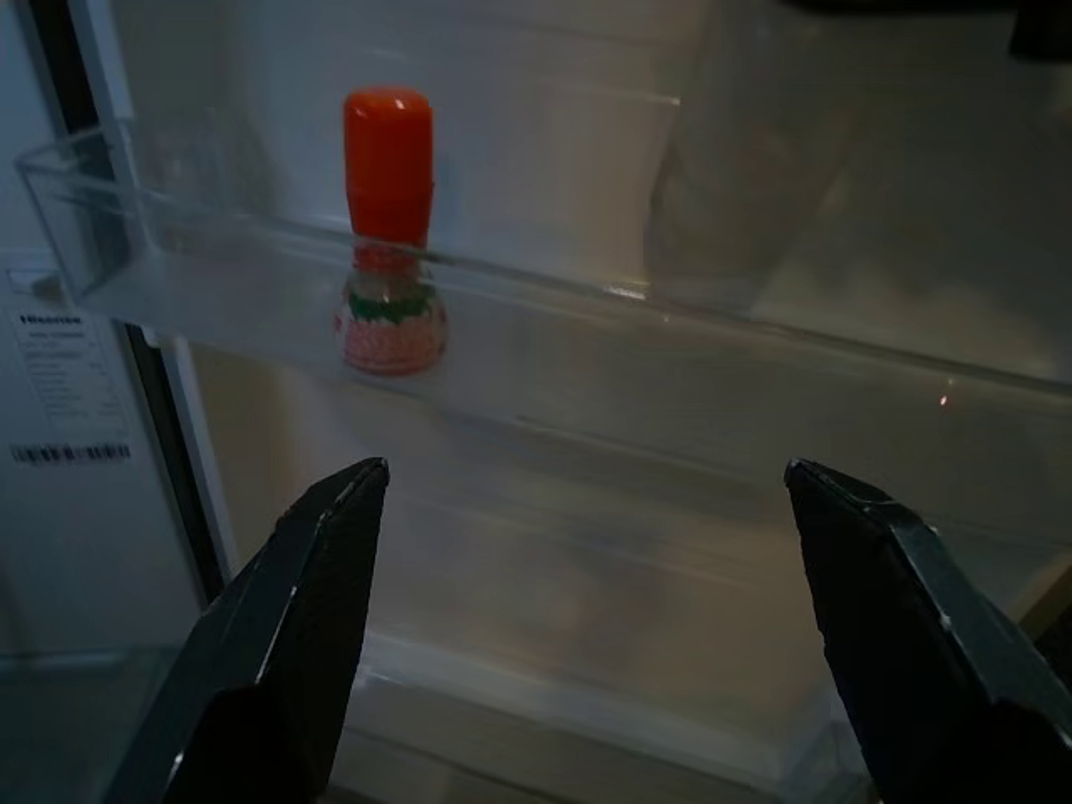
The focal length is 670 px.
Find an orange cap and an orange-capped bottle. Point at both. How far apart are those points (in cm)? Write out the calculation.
Orange cap: at (386, 118), depth ≈ 19.7 cm
Orange-capped bottle: at (392, 319), depth ≈ 23.1 cm
Difference across the image ≈ 5.6 cm
Depth difference = 23.1 − 19.7 = 3.4 cm
Total distance = √(difference across the image² + depth difference²) = √(5.6² + 3.4²) = 6.6 cm
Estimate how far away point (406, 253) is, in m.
0.224
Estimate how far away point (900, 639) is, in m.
0.076
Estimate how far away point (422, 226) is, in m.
0.225
